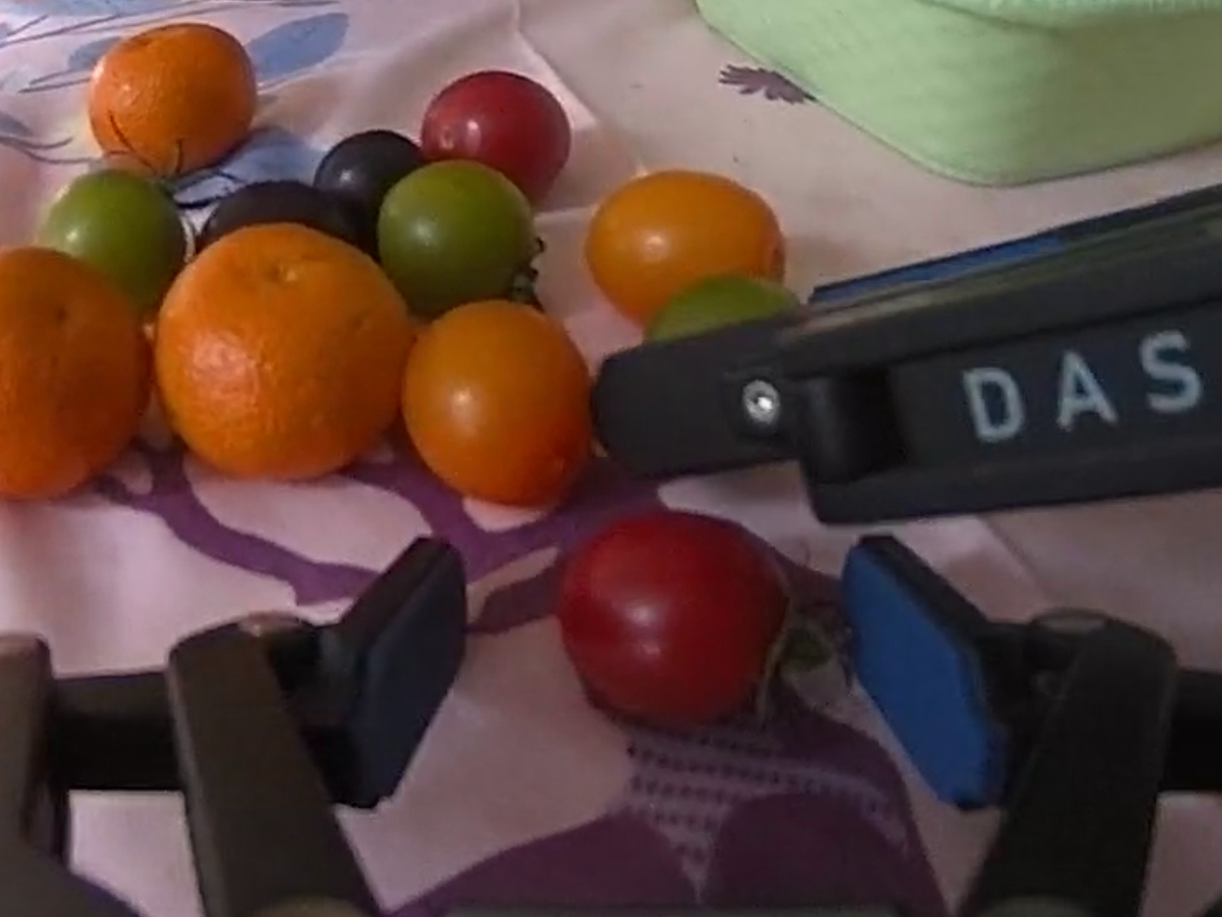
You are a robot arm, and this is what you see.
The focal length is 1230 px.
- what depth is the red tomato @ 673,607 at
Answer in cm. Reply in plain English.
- The camera is 14.5 cm from the red tomato @ 673,607.
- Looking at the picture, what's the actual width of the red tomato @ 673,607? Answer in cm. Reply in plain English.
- Roughly 2.8 cm.
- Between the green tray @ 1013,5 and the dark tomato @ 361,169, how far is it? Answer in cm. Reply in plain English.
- About 13.1 cm.
